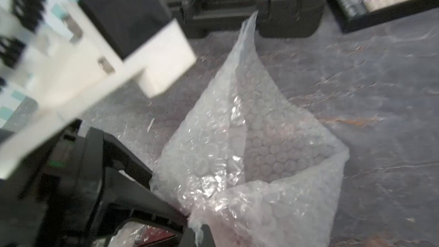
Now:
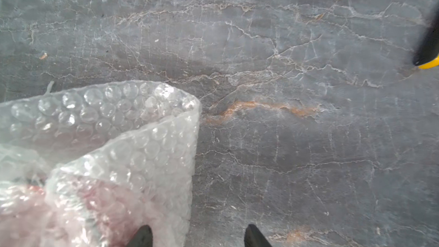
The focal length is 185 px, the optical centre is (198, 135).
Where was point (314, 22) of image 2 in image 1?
[356, 53]
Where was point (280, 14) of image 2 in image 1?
[323, 53]
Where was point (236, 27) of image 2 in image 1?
[285, 67]
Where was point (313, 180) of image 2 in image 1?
[385, 184]
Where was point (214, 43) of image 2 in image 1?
[268, 80]
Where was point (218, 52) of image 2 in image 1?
[271, 86]
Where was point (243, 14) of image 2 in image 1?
[290, 58]
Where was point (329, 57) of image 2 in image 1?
[378, 75]
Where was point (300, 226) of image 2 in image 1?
[379, 232]
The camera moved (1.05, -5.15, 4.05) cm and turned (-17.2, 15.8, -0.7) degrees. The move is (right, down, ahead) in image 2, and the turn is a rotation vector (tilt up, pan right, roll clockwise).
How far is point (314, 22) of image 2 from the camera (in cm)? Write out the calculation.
Match in image 1: (356, 53)
Lens distortion: small, but non-square pixels can throw off triangulation
Depth ≈ 18.5 cm
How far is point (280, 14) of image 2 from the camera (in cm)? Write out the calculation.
Match in image 1: (323, 53)
Lens distortion: small, but non-square pixels can throw off triangulation
Depth ≈ 18.9 cm
